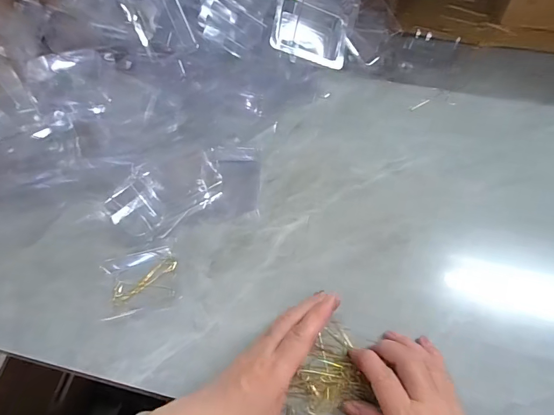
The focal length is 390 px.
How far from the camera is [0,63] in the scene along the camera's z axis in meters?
0.41

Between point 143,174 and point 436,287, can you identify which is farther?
point 143,174

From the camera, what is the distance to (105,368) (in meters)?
0.35

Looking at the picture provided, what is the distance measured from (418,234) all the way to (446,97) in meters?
0.23

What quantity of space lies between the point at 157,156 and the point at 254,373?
0.27m

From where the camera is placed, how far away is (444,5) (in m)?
0.63

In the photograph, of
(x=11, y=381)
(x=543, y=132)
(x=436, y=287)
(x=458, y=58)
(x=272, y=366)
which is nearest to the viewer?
(x=272, y=366)

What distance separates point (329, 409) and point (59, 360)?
0.807ft

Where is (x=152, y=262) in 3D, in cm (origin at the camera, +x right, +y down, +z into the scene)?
(-12.9, 5.6, 40.4)

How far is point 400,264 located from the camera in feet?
1.31

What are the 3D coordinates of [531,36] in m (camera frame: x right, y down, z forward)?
(0.390, -0.263, 0.600)

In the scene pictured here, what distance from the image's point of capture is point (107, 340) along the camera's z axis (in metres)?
0.36

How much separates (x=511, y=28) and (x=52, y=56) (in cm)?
63.6

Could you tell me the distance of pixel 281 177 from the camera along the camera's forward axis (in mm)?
462

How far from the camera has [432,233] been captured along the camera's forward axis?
0.42m

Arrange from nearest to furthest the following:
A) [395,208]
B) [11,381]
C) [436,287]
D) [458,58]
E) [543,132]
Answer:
[436,287] → [395,208] → [543,132] → [458,58] → [11,381]

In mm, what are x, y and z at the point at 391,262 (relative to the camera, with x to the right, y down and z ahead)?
(118, 57, 401)

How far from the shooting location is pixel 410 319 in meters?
0.38

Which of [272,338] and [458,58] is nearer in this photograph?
[272,338]

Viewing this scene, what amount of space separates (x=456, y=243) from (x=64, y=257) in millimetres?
413

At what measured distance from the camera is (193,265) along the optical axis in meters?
0.40

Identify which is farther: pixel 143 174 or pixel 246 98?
pixel 246 98

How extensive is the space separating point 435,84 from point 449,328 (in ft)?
1.11
